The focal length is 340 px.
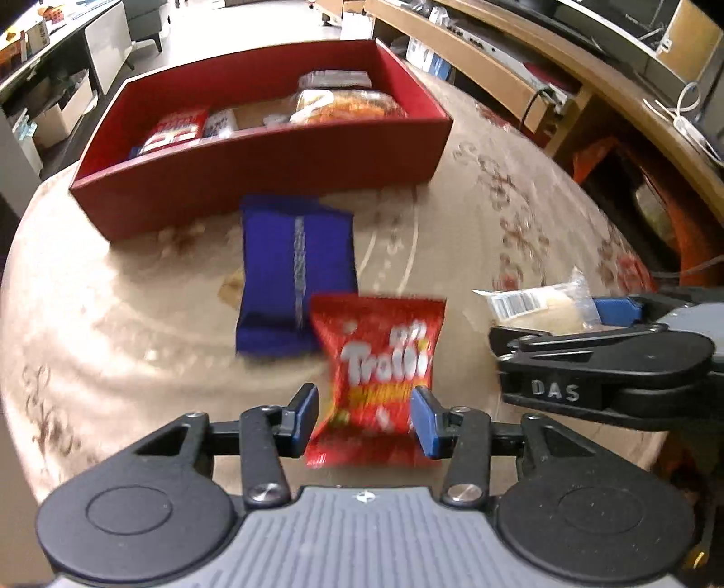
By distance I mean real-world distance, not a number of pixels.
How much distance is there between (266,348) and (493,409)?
0.454ft

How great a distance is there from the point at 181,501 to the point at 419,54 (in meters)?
0.914

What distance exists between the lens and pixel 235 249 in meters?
0.215

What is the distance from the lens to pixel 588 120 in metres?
0.330

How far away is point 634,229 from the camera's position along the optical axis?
14.23 inches

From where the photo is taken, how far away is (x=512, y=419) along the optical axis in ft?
0.614

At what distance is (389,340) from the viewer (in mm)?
152

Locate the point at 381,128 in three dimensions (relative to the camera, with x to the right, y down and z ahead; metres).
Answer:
(0.010, -0.121, 0.195)

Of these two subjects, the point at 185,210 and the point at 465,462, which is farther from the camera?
the point at 185,210

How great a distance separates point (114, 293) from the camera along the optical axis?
0.190m

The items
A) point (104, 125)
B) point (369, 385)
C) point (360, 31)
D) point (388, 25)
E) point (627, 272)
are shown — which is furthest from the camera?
point (360, 31)

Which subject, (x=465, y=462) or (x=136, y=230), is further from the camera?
(x=136, y=230)

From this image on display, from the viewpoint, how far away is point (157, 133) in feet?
0.730

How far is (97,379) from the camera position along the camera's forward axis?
16.4 centimetres

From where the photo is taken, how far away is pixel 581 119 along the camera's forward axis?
32.9 cm

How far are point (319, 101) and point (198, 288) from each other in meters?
0.165

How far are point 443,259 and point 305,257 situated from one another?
9.7 centimetres

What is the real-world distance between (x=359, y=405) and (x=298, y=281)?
0.082 metres

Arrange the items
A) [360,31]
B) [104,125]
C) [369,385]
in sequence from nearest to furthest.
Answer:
[369,385]
[104,125]
[360,31]

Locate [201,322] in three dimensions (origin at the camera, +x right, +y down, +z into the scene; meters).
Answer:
(-0.101, 0.005, 0.191)

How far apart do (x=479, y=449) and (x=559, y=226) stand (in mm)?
263

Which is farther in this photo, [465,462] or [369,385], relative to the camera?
[369,385]

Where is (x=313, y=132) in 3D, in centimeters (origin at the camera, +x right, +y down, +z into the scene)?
(-3.2, -11.2, 18.5)
